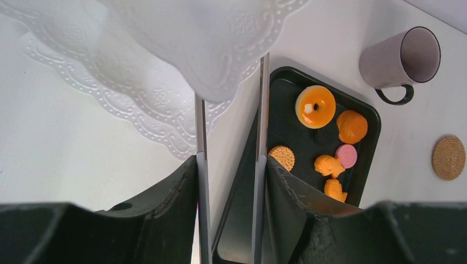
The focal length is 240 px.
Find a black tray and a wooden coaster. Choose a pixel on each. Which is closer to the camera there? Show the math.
Black tray: at (289, 134), depth ≈ 40.4 cm
Wooden coaster: at (450, 150), depth ≈ 51.3 cm
Depths: 40.4 < 51.3
Answer: black tray
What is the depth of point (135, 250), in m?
0.058
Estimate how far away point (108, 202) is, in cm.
32.5
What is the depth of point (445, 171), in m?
0.511
